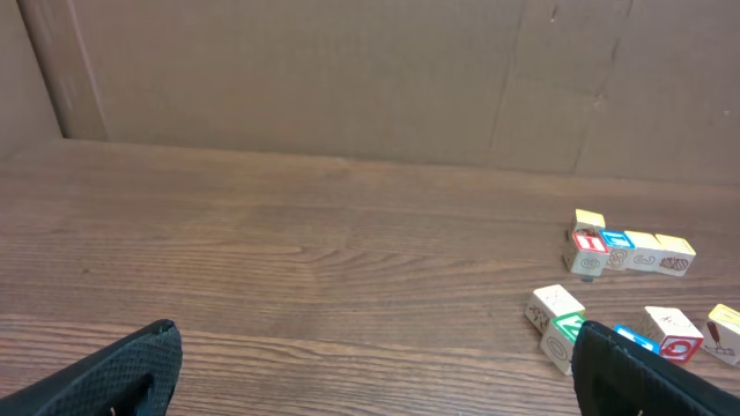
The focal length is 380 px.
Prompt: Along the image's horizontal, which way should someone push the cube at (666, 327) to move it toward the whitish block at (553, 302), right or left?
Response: Left.

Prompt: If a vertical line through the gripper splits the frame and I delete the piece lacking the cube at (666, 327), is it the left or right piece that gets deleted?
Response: Left.

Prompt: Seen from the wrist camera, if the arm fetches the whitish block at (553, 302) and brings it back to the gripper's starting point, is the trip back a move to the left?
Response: Yes.

